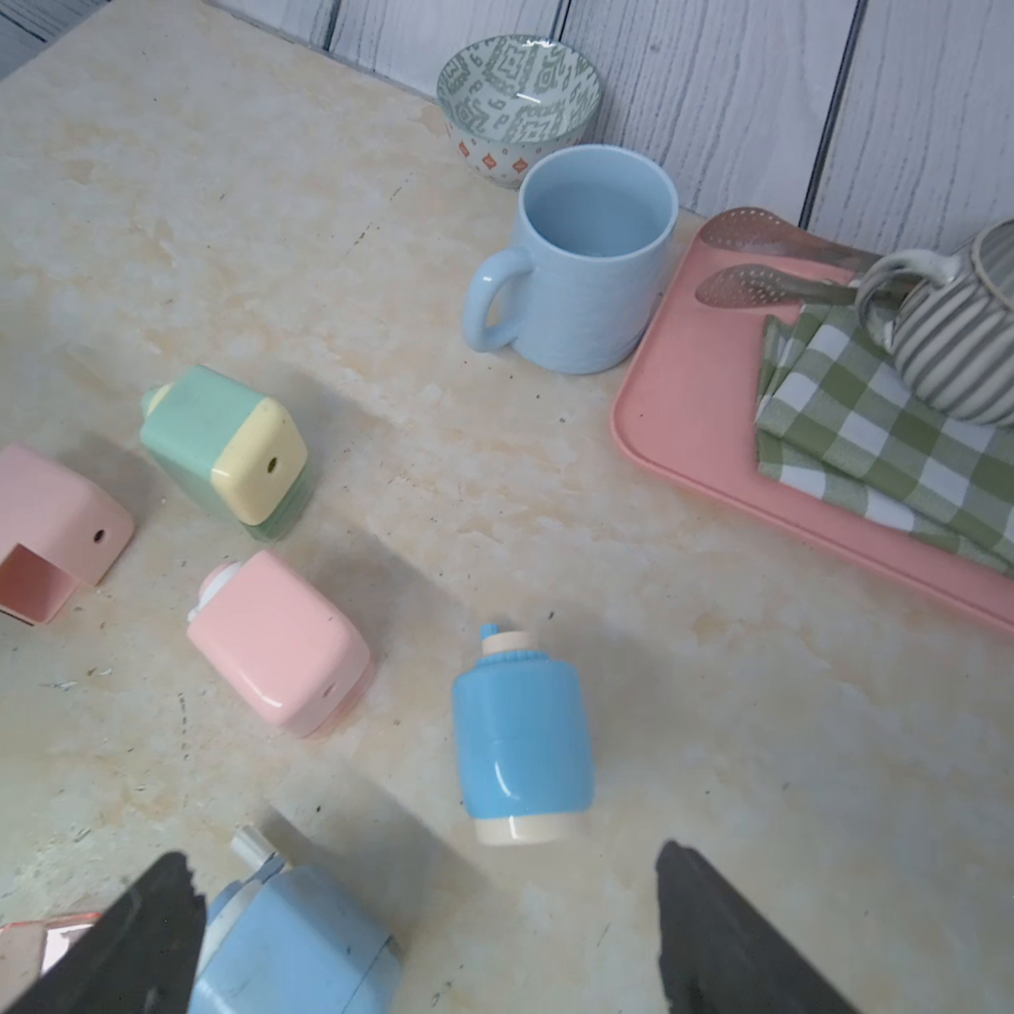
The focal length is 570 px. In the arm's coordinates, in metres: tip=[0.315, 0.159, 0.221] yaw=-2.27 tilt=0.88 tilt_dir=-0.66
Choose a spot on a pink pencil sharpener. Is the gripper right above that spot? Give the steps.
Pink pencil sharpener: at (271, 631)
Where the gripper would land: (454, 829)
Error right in the picture ~ -0.079 m
Error up in the picture ~ 0.074 m
Picture right, in the arm's axes = (cos(yaw), sin(yaw)) = (cos(-2.27), sin(-2.27)) = (-0.644, -0.765)
Picture up, in the arm's axes = (-sin(yaw), cos(yaw)) = (0.765, -0.644)
Move = error right * picture right + error up * picture up = -0.079 * (-0.644, -0.765) + 0.074 * (0.765, -0.644) = (0.107, 0.013) m
Target = tip + move = (0.315, 0.159) + (0.107, 0.013) = (0.422, 0.172) m
Length of the move = sqrt(0.107**2 + 0.013**2) = 0.108 m
Lined up (within 0.02 m)? 0.108 >= 0.02, so no
